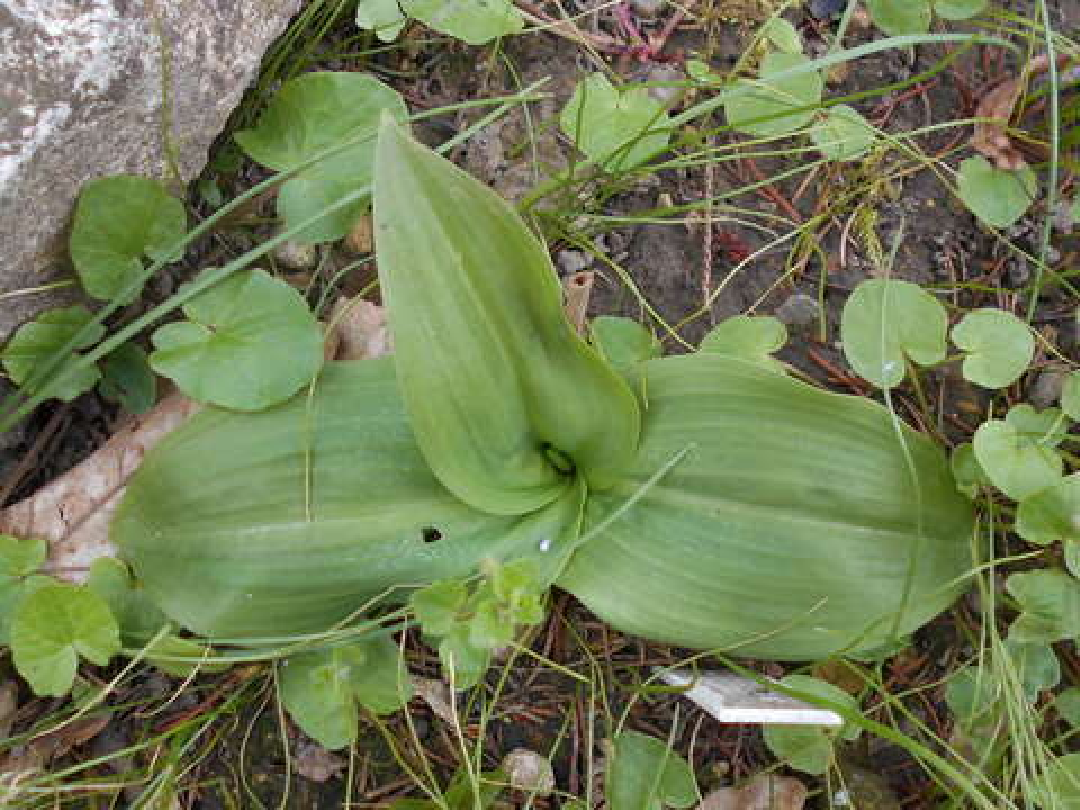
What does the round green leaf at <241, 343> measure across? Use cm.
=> 4 centimeters
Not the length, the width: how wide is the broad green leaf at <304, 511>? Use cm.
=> 6 centimeters
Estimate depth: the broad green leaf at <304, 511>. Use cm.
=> 36 centimeters
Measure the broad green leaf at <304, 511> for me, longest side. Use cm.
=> 11 centimeters
